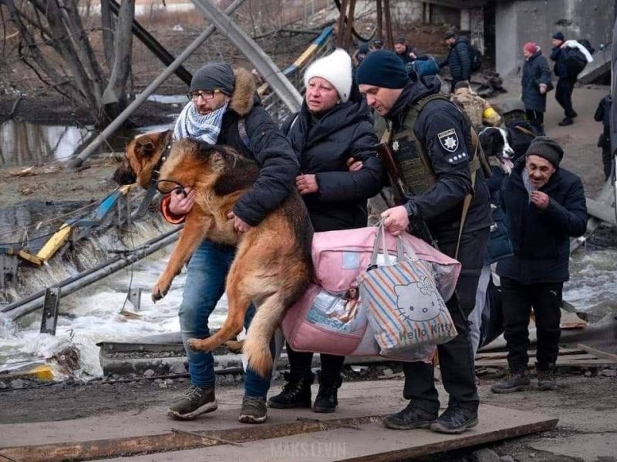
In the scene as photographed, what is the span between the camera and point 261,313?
4398 mm

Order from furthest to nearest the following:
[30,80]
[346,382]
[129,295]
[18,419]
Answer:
[30,80] → [129,295] → [346,382] → [18,419]

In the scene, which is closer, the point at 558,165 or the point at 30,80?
the point at 558,165

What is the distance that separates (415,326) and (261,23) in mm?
23930

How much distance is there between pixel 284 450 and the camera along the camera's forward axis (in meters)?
4.16

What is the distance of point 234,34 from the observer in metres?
16.5

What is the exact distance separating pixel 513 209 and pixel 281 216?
2448 mm

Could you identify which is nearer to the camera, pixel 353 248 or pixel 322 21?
pixel 353 248

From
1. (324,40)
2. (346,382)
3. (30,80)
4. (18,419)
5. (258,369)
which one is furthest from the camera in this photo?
(30,80)

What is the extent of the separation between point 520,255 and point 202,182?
2645mm

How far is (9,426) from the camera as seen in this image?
14.9 feet

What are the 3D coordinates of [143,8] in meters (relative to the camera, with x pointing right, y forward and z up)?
(-6.49, 38.75, 8.77)

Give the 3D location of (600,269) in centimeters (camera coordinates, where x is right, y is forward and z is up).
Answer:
(352, 1184, -47)

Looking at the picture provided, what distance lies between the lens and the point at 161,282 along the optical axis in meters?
4.53

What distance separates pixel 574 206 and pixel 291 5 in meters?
25.3

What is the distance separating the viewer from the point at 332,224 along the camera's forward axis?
4.94 metres

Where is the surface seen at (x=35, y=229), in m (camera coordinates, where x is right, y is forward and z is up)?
(-3.38, 12.13, 0.02)

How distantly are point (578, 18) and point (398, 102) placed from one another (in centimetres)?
1917

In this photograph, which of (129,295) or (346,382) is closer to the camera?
(346,382)

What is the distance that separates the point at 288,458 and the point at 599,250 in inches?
376

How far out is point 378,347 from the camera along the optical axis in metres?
4.32

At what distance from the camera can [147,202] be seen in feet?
15.8

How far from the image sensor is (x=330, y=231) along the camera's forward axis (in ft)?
15.4
